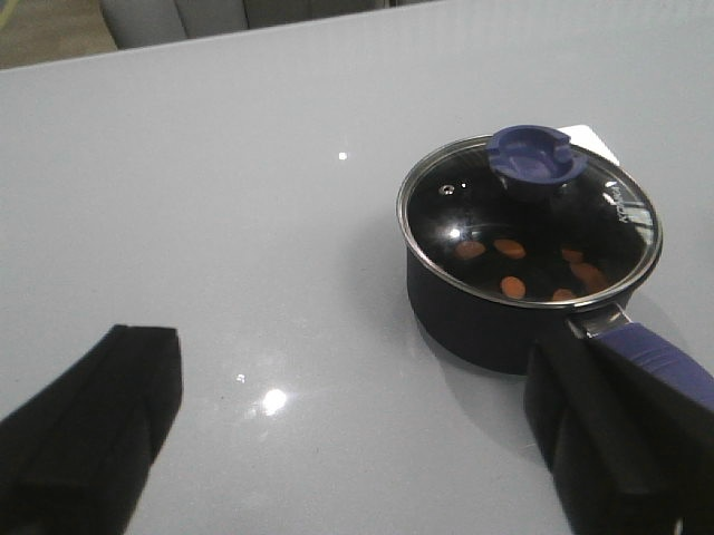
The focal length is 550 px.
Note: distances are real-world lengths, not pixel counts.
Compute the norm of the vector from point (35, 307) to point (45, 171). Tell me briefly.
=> About 7.7 inches, straight-line.
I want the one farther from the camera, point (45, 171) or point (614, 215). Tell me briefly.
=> point (45, 171)
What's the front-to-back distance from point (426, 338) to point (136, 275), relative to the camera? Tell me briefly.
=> The gap is 2.5 inches.
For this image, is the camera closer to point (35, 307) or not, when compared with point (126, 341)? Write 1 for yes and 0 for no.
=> 0
